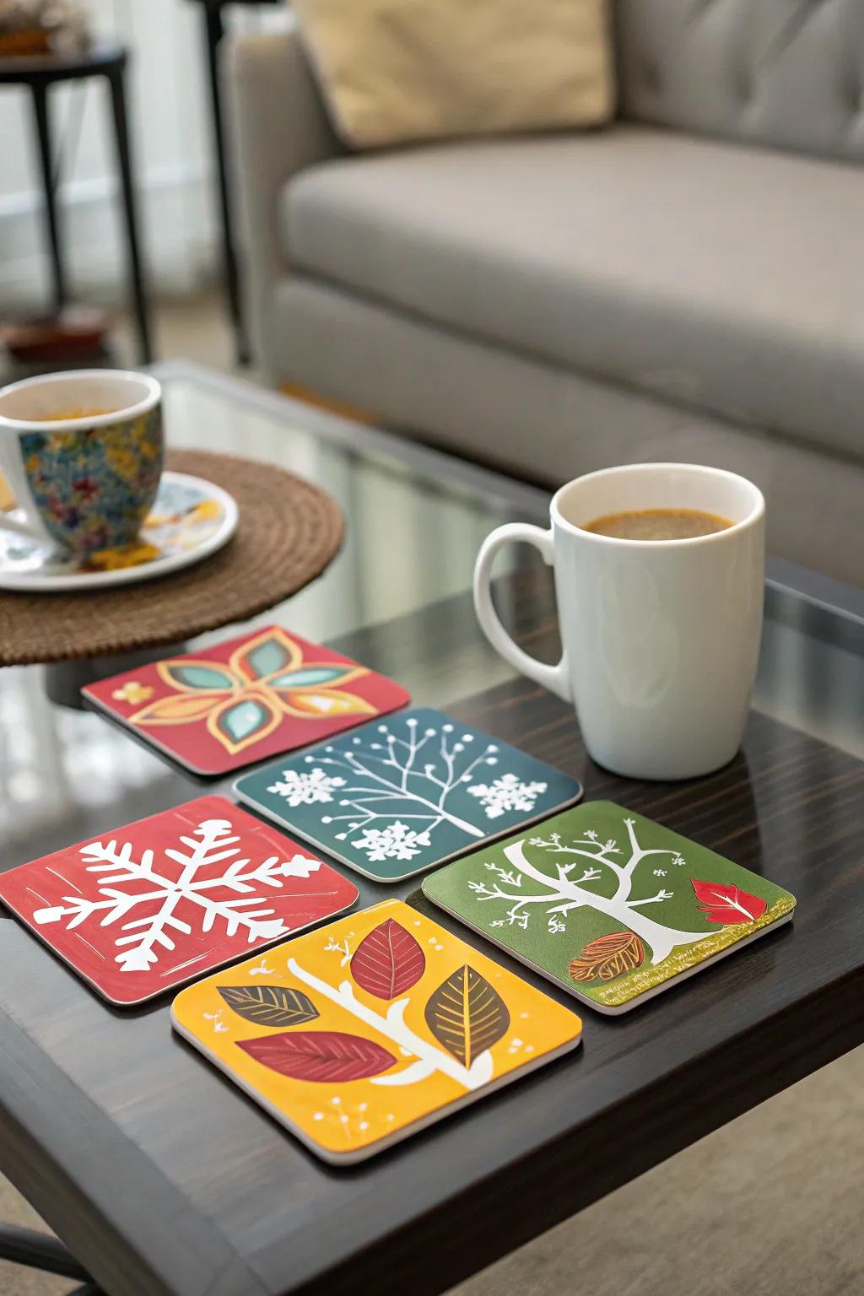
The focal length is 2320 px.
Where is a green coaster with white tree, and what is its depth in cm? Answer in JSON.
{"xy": [609, 902], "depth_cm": 78.0}
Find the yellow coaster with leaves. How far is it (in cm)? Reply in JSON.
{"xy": [369, 1029], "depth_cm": 72.8}
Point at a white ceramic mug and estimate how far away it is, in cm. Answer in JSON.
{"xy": [648, 617], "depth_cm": 83.6}
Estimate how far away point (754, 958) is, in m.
0.759
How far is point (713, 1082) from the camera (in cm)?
72.8
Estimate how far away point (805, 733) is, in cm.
89.3
